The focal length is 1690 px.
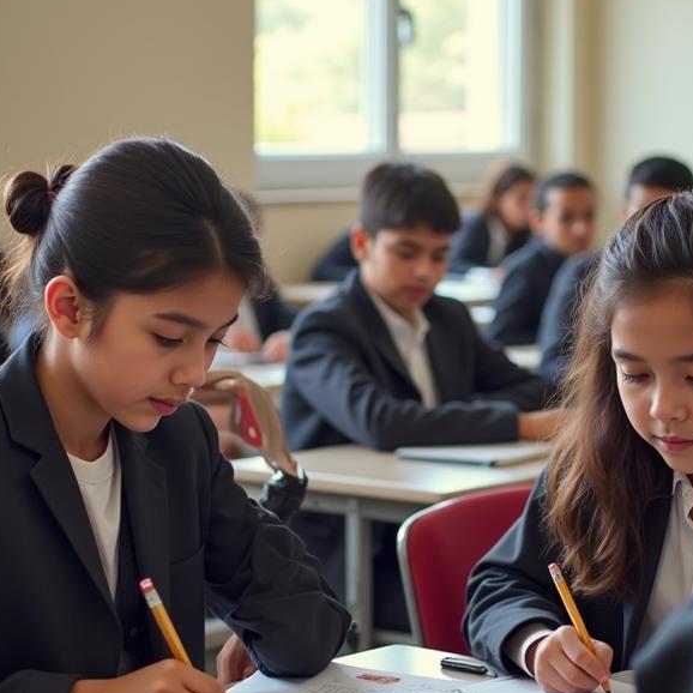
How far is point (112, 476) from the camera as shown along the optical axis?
186 cm

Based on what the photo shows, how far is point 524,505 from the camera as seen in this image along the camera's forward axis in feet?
7.86

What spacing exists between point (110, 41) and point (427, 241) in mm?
2871

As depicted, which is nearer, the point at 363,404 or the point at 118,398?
the point at 118,398

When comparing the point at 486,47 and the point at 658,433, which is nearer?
the point at 658,433

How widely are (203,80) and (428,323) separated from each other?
9.74 ft

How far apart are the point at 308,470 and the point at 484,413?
517 millimetres

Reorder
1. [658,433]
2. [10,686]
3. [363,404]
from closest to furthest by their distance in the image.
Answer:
[10,686], [658,433], [363,404]

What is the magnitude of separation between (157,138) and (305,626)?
1.85ft

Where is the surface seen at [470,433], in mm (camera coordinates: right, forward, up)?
(268, 3639, -187)

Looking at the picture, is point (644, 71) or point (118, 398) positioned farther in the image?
point (644, 71)

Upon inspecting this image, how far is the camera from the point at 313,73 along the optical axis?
7.53 meters

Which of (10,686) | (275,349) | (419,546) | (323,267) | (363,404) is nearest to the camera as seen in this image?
(10,686)

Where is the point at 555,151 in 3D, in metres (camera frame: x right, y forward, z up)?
(1.06, 8.58, 0.99)

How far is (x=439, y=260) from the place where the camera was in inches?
152

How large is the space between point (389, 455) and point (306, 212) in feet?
12.6

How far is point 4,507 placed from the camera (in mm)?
1698

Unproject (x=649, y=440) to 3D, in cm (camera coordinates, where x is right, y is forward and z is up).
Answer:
(34, 190, -11)

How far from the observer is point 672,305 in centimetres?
190

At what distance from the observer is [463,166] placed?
823cm

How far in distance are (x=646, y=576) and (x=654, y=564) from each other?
16 millimetres

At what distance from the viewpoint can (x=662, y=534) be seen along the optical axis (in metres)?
1.95

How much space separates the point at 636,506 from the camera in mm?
1952
